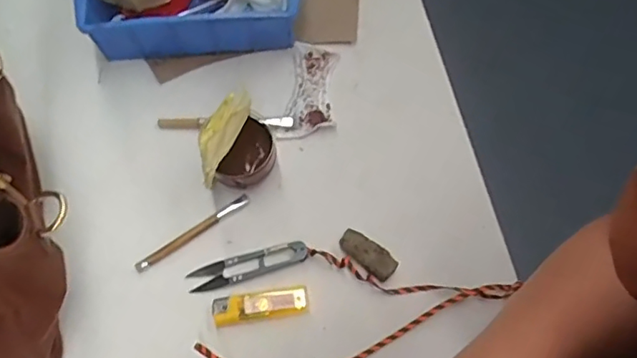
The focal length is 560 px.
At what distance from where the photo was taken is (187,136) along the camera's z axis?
51.9 centimetres

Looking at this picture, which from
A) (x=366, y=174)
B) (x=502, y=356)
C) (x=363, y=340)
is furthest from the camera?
(x=366, y=174)

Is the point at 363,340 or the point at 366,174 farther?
the point at 366,174

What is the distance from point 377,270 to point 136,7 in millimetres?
330

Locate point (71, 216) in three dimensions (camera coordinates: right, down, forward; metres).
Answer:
(-0.215, 0.033, 0.485)

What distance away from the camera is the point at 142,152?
0.515m

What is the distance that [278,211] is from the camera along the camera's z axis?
1.636 ft

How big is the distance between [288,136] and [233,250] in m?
0.116

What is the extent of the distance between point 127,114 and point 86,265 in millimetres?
143

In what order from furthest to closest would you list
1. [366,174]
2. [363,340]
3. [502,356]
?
[366,174], [363,340], [502,356]

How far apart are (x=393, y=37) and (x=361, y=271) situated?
0.238m

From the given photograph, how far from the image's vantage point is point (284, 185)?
1.644 feet

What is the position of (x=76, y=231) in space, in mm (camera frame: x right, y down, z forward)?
(-209, 46, 482)

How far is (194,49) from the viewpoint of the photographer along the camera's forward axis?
52.8 centimetres

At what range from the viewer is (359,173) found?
0.515 meters

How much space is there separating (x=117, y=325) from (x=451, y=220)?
303mm

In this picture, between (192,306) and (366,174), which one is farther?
(366,174)

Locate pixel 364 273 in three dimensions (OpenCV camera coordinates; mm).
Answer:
(39, 80, 471)

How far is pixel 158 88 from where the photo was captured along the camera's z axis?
21.01 inches

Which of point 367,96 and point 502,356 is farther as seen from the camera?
point 367,96

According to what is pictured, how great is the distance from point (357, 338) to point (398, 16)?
31.6 cm

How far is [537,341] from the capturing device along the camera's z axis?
30.2cm

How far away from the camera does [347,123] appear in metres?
0.522
